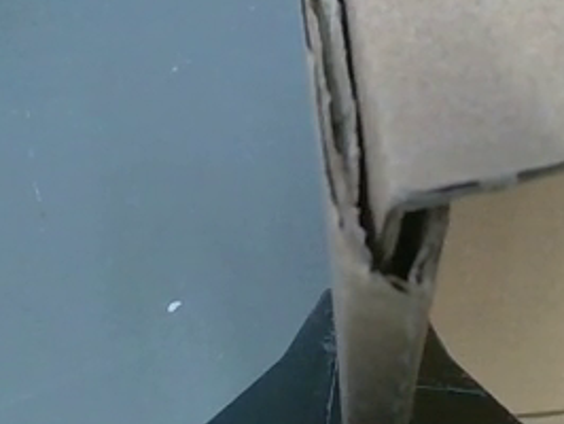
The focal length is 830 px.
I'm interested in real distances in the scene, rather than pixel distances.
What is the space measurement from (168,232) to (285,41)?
72 mm

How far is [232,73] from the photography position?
26.9 cm

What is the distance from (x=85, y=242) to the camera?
10.16 inches

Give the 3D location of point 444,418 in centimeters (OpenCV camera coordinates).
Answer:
(1.7, 2.2, 8.7)

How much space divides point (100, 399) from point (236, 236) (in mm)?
60

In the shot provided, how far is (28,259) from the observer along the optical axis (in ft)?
0.85

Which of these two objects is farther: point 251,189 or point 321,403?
point 251,189

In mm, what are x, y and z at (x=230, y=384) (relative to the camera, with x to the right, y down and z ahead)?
(-14, 49, 236)

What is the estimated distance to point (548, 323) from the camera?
0.17 m

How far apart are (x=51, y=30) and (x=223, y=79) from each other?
6.3 centimetres

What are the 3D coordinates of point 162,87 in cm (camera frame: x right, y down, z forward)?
(-3.8, -4.0, 27.2)

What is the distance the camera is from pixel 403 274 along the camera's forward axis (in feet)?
0.21

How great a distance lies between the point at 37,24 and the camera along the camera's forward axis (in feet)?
0.94

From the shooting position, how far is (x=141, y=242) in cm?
25.5

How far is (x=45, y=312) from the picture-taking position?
0.828 ft

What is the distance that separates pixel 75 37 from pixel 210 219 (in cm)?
8.2

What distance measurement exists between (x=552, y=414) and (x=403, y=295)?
0.16m

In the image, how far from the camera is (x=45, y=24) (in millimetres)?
287
